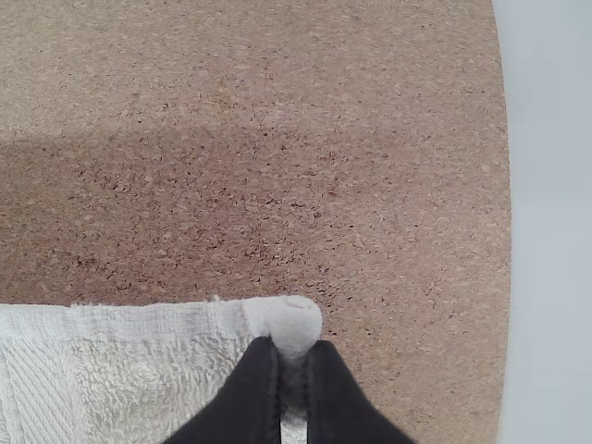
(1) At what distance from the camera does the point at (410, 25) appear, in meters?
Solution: 0.152 meters
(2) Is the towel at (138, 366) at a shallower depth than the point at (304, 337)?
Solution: no
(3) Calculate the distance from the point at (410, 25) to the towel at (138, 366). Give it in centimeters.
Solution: 13.7 centimeters
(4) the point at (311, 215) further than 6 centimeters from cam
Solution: yes
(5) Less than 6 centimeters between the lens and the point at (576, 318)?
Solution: no
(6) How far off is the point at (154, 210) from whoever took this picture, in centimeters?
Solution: 14.2 centimeters
